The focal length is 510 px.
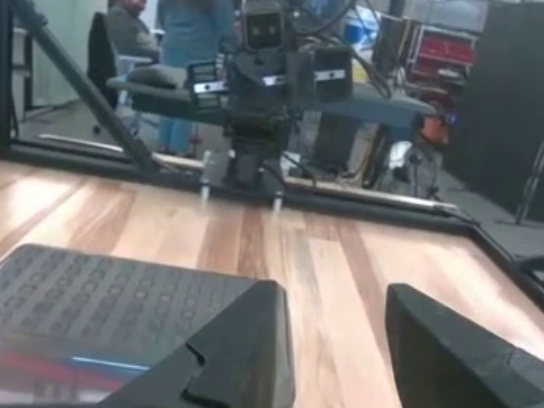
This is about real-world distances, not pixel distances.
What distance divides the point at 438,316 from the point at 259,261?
1.604 ft

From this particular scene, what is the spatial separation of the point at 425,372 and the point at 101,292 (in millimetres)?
283

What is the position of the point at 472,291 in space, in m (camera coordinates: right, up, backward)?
(0.238, -0.103, -0.596)

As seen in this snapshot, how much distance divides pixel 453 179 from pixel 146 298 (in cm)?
459.8

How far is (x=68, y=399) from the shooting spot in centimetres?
27.7

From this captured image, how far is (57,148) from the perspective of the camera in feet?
2.52

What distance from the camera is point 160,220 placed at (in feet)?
2.06

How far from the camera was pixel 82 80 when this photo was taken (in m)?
0.69

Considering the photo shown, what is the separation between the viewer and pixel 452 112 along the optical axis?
4.77 metres

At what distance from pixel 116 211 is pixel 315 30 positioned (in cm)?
32.3

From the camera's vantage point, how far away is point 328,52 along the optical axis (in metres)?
0.57

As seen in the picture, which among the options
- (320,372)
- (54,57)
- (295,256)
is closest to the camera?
(320,372)

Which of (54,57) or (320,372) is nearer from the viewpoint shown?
(320,372)

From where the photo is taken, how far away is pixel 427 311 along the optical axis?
0.290ft

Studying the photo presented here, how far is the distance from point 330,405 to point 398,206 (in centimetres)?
50.6

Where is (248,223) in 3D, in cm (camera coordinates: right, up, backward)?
(-3.0, -2.6, -67.0)

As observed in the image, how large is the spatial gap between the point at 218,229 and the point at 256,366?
1.849 feet

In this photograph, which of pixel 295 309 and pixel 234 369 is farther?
pixel 295 309

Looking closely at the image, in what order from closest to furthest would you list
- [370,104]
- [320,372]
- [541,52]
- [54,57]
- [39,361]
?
1. [39,361]
2. [320,372]
3. [54,57]
4. [370,104]
5. [541,52]

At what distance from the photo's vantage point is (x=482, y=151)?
4228 millimetres

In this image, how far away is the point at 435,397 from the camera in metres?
0.08

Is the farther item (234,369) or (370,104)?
(370,104)

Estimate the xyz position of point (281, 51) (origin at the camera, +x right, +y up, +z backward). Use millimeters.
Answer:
(11, 174, -584)
